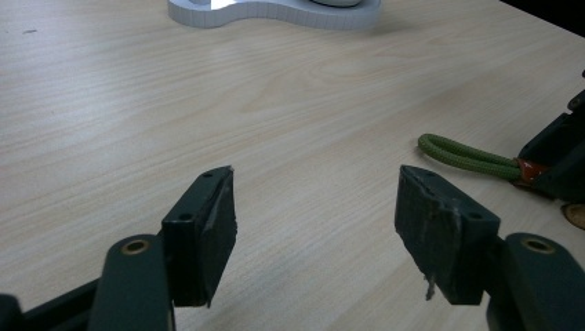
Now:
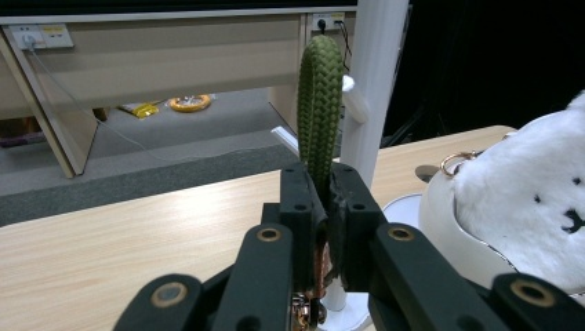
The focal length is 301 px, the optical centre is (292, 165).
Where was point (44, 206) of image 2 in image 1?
out of view
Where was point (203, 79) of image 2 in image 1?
out of view
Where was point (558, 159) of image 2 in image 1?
out of view
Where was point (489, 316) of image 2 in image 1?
on the gripper
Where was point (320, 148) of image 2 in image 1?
moved
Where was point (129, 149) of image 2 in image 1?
out of view
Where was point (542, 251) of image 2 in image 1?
out of view
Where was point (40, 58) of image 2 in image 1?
out of view
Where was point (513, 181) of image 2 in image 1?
out of view
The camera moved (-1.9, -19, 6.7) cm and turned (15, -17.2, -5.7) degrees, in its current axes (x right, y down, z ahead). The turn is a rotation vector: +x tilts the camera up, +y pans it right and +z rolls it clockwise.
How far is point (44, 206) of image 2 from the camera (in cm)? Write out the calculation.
Same point in image 1: out of view, so can't triangulate
Estimated depth ~ 126.4 cm
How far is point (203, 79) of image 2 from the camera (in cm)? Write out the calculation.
Same point in image 1: out of view, so can't triangulate
Estimated depth ~ 141.6 cm
